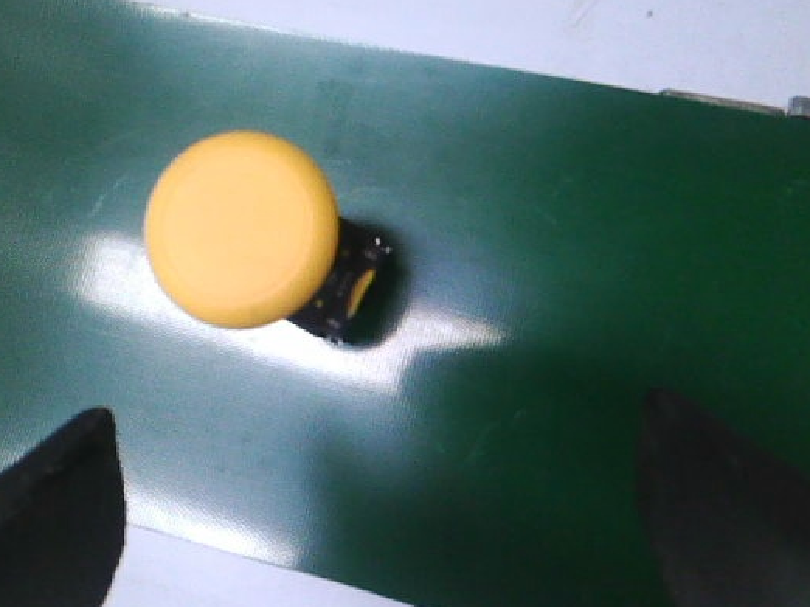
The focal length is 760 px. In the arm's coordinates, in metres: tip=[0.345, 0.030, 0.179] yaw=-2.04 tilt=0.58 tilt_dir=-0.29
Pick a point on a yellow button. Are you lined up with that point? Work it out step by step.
Yellow button: pixel (239, 227)
Where the gripper would land: (428, 441)
Offset right in the picture ≈ -0.029 m
Offset up in the picture ≈ 0.041 m
Picture right, in the arm's axes = (cos(yaw), sin(yaw)) = (cos(-2.04), sin(-2.04)) = (-0.452, -0.892)
Picture up, in the arm's axes = (-sin(yaw), cos(yaw)) = (0.892, -0.452)
Move = offset right × picture right + offset up × picture up = -0.029 × (-0.452, -0.892) + 0.041 × (0.892, -0.452) = (0.050, 0.007) m
Goal = tip + move = (0.345, 0.030) + (0.050, 0.007) = (0.395, 0.037) m
Length of the move = √(0.050² + 0.007²) = 0.050 m
Lined up (within 0.02 m)? 0.050 ≥ 0.02, so no
